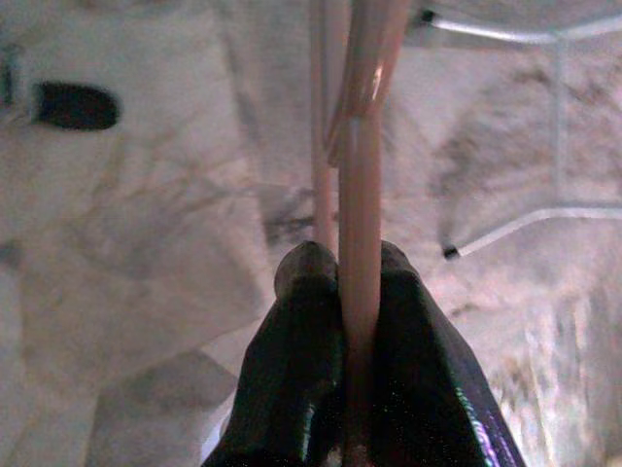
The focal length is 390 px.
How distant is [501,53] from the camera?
84.4cm

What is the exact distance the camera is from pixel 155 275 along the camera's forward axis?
28.05 inches

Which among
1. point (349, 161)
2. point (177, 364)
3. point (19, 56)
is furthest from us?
point (177, 364)

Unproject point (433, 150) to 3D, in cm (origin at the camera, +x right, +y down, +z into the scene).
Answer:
(26.1, -16.8, 83.4)

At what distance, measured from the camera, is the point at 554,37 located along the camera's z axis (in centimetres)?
87.1

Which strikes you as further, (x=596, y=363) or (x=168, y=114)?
(x=596, y=363)

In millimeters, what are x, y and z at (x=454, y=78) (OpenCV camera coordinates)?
(301, -317, 821)

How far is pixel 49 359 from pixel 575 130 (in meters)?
1.218

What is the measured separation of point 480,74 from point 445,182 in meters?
0.242

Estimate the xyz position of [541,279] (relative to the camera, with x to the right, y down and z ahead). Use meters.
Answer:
(0.595, 0.131, 1.008)

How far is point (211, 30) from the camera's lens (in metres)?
0.659

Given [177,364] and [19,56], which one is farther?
[177,364]

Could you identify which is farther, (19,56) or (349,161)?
(19,56)

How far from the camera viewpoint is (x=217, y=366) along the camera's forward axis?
78.2cm

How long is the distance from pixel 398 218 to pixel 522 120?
0.375 m

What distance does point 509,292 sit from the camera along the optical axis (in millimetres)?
982

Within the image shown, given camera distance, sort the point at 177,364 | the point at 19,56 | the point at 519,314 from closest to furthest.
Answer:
the point at 19,56
the point at 177,364
the point at 519,314

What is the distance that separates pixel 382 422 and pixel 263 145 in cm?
68.9

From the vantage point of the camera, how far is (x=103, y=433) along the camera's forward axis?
2.420ft

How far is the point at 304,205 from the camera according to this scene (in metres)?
0.764

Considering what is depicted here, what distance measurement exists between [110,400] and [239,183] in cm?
47.3

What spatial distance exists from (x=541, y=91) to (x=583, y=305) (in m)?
0.604

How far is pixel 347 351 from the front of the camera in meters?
0.063
